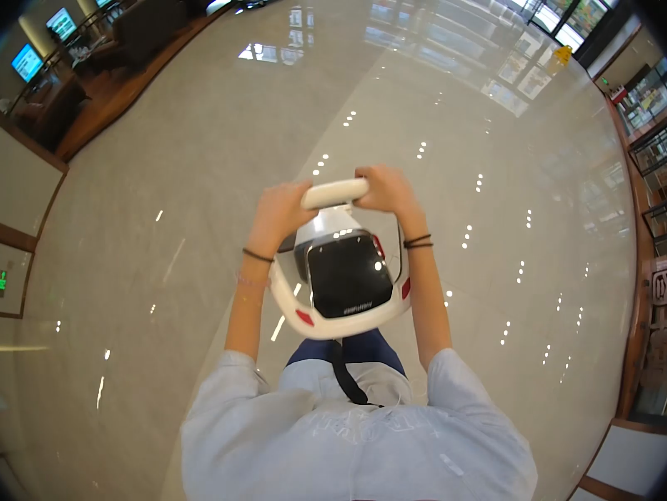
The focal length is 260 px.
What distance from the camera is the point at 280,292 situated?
40.0cm

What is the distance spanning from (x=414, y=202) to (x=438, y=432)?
32.4 cm

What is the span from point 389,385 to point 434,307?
24.6cm

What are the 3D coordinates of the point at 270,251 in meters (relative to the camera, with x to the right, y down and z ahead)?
(-0.092, 0.001, 0.366)

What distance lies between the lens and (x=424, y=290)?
1.250ft

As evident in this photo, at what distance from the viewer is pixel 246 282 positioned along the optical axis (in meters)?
0.353

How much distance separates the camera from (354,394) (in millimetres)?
448

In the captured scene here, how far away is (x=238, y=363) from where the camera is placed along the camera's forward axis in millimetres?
337

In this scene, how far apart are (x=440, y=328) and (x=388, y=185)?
0.780 ft

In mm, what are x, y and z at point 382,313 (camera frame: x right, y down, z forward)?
(83, 107, 421)

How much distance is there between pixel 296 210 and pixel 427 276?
8.96 inches

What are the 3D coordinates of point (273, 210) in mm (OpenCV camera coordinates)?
(-90, -61, 379)

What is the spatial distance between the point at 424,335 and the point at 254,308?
10.56 inches

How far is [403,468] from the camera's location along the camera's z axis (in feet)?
0.568

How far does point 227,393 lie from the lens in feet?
0.923

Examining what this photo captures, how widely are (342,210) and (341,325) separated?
32.0 centimetres

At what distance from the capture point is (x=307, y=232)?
0.569 m

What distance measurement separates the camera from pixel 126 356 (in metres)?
1.241
